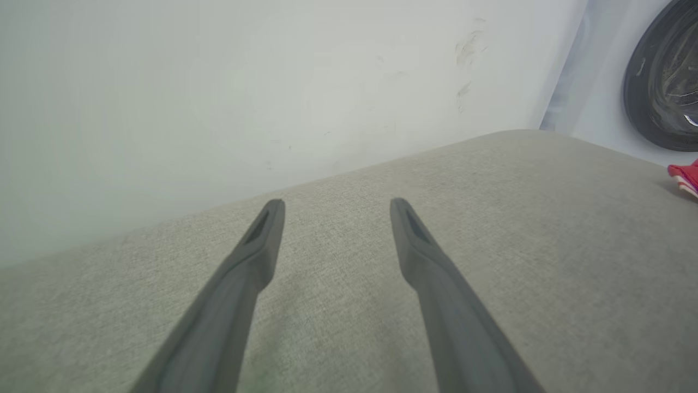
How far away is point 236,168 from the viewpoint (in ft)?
1.385

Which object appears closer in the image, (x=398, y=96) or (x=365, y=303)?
(x=365, y=303)

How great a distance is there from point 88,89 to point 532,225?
0.467 metres

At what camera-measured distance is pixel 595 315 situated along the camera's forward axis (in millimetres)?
143

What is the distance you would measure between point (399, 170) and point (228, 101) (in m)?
0.256

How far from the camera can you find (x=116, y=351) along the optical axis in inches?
4.99

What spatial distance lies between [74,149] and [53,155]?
0.88 inches

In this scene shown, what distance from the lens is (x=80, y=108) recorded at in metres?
0.291

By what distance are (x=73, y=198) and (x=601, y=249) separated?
0.549 metres

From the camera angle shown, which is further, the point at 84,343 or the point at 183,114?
the point at 183,114

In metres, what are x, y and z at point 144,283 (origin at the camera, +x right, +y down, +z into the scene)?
(-0.131, 0.062, 0.168)

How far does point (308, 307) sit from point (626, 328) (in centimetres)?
17.6

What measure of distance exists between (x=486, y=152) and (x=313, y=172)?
291 mm

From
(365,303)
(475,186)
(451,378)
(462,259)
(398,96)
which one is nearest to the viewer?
(451,378)

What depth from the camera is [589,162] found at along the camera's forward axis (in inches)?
13.08

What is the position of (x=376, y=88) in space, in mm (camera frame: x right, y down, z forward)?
(53, -178, 483)

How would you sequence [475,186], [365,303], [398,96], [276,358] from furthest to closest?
1. [398,96]
2. [475,186]
3. [365,303]
4. [276,358]

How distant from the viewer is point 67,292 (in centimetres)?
16.1

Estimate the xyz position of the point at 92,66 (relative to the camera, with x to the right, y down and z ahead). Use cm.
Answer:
(-28.0, -13.2, 28.1)

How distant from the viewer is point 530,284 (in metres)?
0.162

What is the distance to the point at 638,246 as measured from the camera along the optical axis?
193 mm

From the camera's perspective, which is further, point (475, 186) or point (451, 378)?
point (475, 186)

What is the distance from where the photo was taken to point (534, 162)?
12.81 inches
